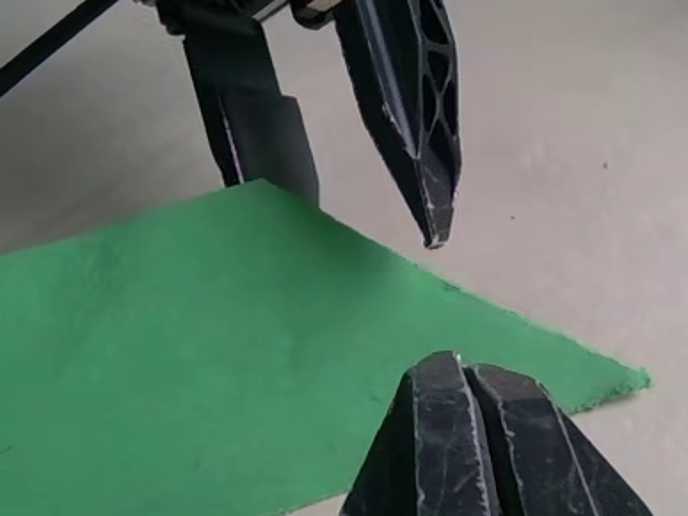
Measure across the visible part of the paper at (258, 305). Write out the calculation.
Real span ≈ 6.9 cm
Opposite edges: (220, 193), (324, 498)
Span in pixels = sqrt((324 - 220)^2 + (498 - 193)^2) = 322 px
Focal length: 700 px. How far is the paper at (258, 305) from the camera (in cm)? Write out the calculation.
Distance = focal length * real span / span in pixels = 700 * 6.9 / 322 = 15.0 cm
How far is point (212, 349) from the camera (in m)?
0.15
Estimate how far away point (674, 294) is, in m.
0.18
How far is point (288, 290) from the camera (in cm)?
15.5
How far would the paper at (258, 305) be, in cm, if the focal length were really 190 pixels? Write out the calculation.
Distance = focal length * real span / span in pixels = 190 * 6.9 / 322 = 4.1 cm
